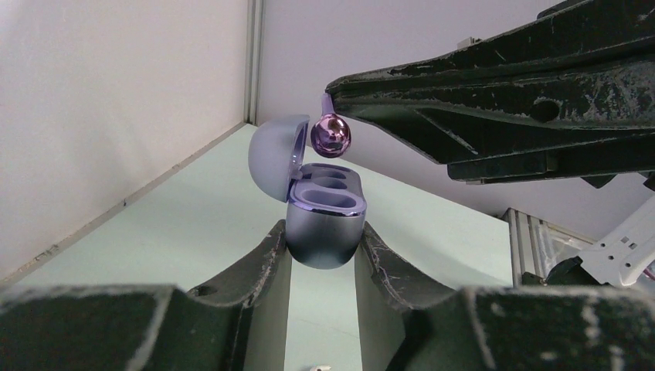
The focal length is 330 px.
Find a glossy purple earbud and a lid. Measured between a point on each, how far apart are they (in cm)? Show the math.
Glossy purple earbud: pixel (330, 131), depth ≈ 13.1 cm
Lid: pixel (276, 151), depth ≈ 11.3 cm
Difference in the image plane ≈ 2.1 cm
Depth difference = 13.1 - 11.3 = 1.8 cm
Total distance = sqrt(difference in the image plane^2 + depth difference^2) = sqrt(2.1^2 + 1.8^2) = 2.8 cm
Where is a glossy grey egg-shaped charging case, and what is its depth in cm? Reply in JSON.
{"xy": [317, 187], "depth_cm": 11.4}
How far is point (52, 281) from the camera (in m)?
0.47
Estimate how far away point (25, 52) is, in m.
0.40
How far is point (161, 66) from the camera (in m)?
0.59
